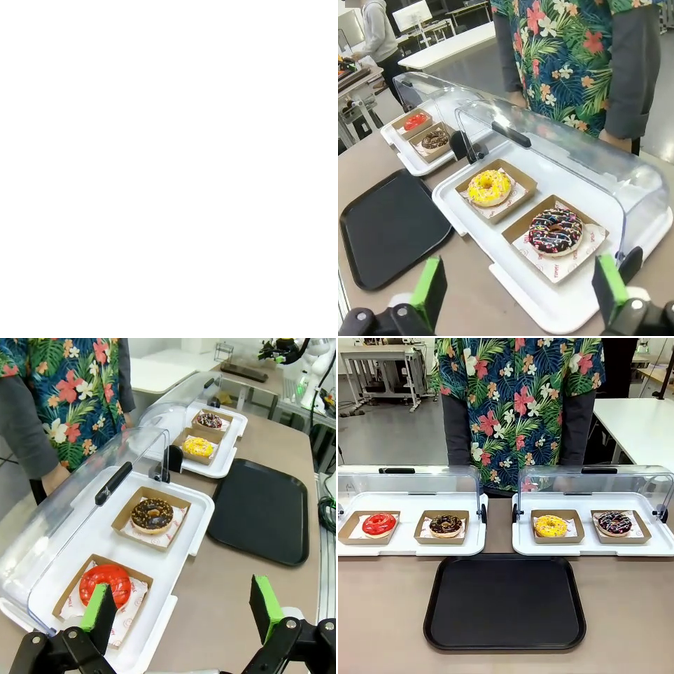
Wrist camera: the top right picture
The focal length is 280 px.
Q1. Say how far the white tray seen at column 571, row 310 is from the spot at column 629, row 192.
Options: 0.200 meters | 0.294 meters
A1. 0.200 meters

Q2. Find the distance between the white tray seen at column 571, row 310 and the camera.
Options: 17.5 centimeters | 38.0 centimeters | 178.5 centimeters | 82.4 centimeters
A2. 38.0 centimeters

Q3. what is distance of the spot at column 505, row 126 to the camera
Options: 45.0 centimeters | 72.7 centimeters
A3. 45.0 centimeters

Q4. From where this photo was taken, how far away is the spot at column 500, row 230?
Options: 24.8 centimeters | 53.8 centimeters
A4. 53.8 centimeters

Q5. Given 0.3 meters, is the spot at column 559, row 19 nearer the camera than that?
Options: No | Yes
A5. No

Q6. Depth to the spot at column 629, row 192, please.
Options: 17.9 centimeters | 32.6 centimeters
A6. 32.6 centimeters

